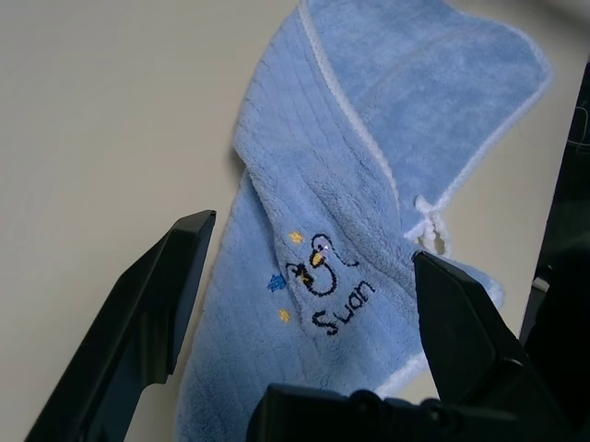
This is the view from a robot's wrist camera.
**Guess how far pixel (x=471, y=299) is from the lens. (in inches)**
Around 3.7 in.

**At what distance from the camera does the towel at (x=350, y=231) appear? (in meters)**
It's roughly 0.182 m from the lens.

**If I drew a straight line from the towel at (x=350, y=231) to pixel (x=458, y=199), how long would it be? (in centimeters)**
About 9.1 cm apart.

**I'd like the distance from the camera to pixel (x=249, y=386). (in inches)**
The camera is 6.4 in from pixel (x=249, y=386).

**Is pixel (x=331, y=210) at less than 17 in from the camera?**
Yes.

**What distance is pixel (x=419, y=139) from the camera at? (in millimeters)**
It's about 240 mm away.

